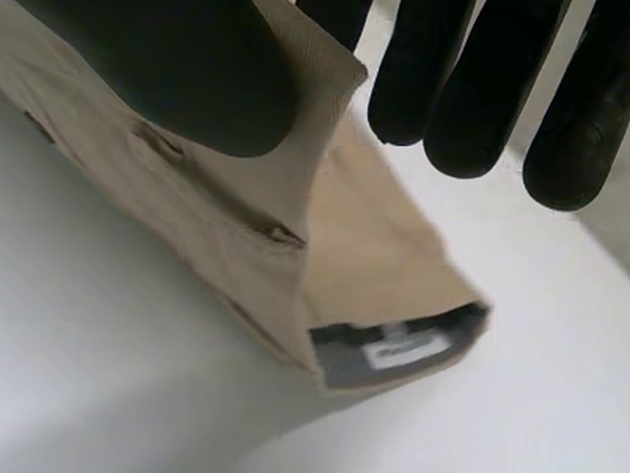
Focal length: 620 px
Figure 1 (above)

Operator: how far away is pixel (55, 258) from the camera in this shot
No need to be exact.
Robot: 292 mm
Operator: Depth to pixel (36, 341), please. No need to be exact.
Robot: 265 mm
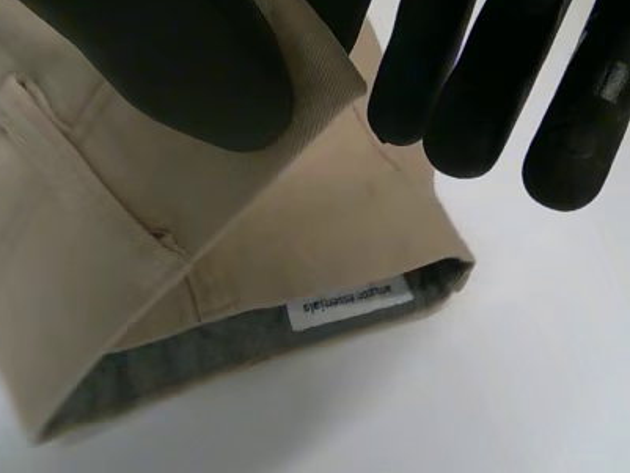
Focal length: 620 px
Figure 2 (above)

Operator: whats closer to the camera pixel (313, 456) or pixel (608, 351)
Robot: pixel (313, 456)
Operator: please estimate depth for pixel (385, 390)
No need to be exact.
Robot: 305 mm
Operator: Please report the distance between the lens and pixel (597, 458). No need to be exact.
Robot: 342 mm
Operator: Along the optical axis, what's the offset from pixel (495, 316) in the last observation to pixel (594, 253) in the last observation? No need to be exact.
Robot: 63 mm
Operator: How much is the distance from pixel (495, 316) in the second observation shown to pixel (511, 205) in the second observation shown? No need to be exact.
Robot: 85 mm
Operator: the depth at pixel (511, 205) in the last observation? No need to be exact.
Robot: 398 mm
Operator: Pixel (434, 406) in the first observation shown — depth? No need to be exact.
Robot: 363 mm
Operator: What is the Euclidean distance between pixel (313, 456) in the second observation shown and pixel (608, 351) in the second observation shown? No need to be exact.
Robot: 212 mm
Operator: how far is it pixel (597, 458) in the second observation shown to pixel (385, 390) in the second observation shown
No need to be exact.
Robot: 139 mm
